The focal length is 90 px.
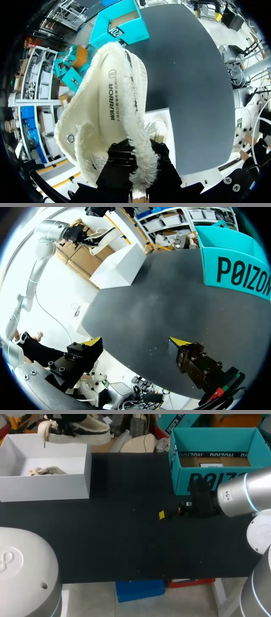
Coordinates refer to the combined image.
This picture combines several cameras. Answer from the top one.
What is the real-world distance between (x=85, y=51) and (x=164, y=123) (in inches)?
70.38

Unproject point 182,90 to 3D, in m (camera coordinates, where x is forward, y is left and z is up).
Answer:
(0.345, -0.183, 0.062)

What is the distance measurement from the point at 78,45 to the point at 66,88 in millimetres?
898

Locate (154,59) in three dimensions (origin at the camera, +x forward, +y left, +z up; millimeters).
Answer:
(383, -68, 214)

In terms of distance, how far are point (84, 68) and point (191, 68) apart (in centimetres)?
164.3

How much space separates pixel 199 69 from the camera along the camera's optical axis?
314 mm

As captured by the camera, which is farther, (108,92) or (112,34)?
(112,34)

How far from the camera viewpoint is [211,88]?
0.978 feet

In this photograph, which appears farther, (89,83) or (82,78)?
(82,78)

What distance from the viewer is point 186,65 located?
0.334m

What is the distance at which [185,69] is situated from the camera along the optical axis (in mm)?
337

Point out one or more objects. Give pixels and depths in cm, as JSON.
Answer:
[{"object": "cream shoe", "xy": [105, 110], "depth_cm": 12.9}]

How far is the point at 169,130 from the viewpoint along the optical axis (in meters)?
0.360

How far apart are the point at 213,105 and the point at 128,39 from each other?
52.2cm

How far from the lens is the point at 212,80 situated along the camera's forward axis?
11.62 inches

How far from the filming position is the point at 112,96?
0.124 m

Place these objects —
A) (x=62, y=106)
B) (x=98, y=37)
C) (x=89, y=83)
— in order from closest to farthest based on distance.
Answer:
(x=89, y=83) < (x=98, y=37) < (x=62, y=106)

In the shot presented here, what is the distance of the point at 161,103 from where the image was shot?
0.377m
